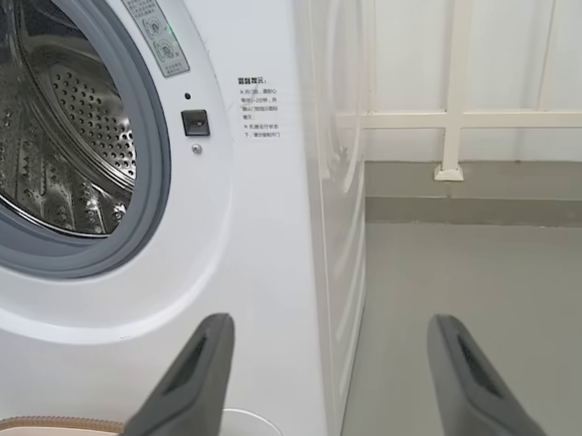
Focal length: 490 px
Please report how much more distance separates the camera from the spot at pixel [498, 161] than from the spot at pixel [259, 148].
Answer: approximately 97.9 centimetres
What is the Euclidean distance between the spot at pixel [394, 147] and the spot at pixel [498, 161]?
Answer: approximately 29.7 centimetres
